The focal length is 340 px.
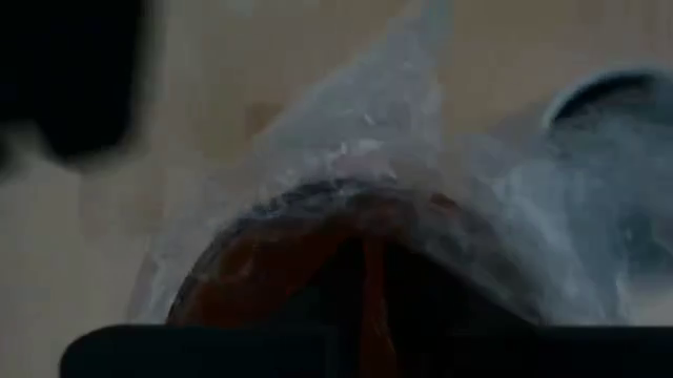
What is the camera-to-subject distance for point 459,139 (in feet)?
0.636

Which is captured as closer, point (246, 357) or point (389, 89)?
point (246, 357)

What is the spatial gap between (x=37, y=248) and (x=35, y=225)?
1.2 centimetres

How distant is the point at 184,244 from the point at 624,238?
233 millimetres

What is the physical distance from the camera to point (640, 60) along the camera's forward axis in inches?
7.66

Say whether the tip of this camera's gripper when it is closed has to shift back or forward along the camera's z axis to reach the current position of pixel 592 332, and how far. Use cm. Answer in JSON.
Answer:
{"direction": "back", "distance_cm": 7.5}

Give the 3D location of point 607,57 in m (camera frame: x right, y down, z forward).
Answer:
(0.155, -0.077, 0.194)

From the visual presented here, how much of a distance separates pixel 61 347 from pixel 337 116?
0.605ft

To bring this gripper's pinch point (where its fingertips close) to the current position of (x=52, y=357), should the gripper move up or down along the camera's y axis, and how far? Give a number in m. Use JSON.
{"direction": "down", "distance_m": 0.065}

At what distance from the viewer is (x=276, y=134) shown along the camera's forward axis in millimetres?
183

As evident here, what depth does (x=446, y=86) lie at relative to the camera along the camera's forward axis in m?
0.190

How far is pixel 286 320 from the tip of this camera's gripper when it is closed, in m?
0.057

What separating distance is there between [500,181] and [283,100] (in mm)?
128

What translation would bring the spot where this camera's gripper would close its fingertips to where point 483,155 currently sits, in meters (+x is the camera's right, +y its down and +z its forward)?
(0.072, -0.038, 0.084)

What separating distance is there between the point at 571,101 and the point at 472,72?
2.32 inches

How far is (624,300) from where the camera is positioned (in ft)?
0.596

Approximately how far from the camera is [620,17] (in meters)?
0.196

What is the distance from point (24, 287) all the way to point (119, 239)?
5.2 cm

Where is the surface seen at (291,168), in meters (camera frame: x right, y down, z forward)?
(-0.025, -0.012, 0.184)

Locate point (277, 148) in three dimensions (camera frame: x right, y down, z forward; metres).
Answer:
(-0.033, -0.022, 0.183)

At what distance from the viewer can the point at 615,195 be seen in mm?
181

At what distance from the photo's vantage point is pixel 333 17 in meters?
0.188

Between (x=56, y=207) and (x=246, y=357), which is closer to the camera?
(x=246, y=357)

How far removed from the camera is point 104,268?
17.3 centimetres
